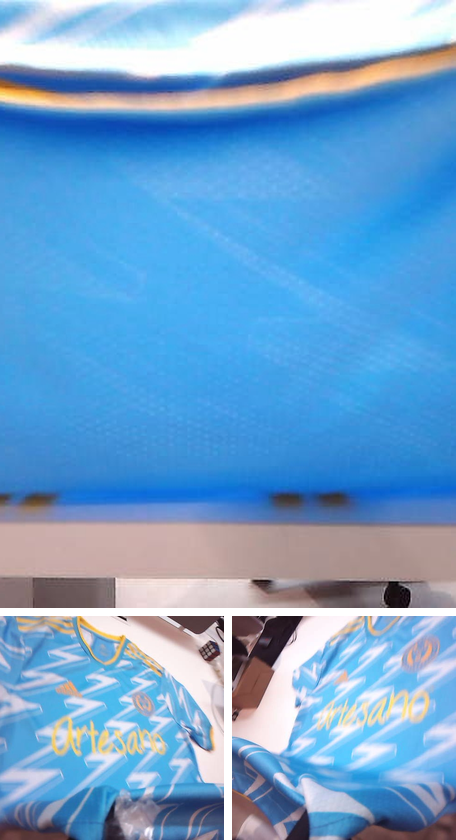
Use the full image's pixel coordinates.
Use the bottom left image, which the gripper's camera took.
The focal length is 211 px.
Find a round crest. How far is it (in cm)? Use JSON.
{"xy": [142, 703], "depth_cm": 53.9}
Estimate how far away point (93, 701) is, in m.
0.446
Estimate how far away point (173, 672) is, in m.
0.709
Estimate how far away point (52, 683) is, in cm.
40.3
